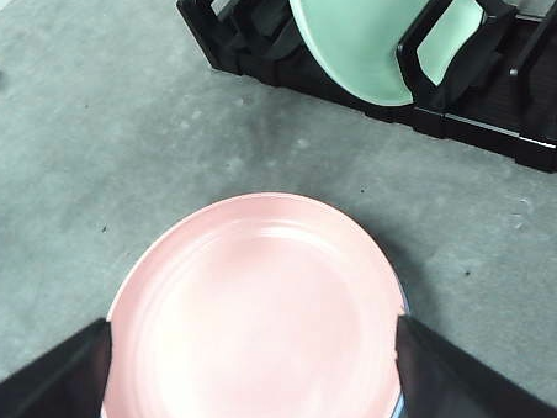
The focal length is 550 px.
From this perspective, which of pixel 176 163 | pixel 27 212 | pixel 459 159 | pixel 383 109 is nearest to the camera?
pixel 459 159

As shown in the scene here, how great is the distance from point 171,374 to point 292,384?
84 millimetres

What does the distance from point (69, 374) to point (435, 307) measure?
0.928 feet

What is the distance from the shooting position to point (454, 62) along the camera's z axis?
0.412 metres

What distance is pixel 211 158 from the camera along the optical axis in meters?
0.484

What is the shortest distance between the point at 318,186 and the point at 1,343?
288mm

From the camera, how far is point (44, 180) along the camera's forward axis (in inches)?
21.59

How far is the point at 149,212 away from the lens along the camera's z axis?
0.474 metres

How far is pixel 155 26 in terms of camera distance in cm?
63.1

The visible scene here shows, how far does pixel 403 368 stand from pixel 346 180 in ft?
1.023

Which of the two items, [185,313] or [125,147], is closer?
[185,313]

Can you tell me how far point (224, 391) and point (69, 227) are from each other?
0.774 ft

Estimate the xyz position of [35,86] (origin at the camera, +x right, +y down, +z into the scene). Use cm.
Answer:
(-29.1, -14.6, 65.3)

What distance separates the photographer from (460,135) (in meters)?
0.399

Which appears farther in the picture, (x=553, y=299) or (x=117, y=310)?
(x=117, y=310)

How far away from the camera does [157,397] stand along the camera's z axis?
1.184 feet

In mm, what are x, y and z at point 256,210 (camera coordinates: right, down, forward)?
(-15, 1, 394)

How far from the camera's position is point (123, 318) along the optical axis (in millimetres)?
381

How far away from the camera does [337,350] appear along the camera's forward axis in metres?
0.341

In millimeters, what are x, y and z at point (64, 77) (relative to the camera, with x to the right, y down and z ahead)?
(-251, -155, 642)

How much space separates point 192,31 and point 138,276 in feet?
0.818

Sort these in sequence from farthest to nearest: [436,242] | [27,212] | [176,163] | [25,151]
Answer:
[25,151] → [27,212] → [176,163] → [436,242]

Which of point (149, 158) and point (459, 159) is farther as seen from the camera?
point (149, 158)
